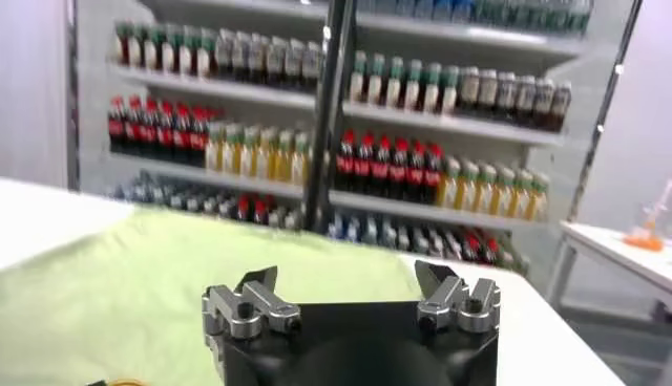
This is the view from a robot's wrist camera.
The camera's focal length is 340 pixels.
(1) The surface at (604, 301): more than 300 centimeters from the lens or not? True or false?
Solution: False.
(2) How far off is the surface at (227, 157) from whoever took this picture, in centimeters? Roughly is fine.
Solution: The camera is 113 centimeters from the surface at (227, 157).
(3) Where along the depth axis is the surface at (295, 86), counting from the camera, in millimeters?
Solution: I'd estimate 1176 millimeters.
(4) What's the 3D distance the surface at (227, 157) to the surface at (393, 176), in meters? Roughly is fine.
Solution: Approximately 0.55 meters.
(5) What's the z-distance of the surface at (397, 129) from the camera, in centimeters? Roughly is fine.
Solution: Roughly 123 centimeters.
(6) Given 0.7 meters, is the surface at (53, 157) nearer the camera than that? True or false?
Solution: False.
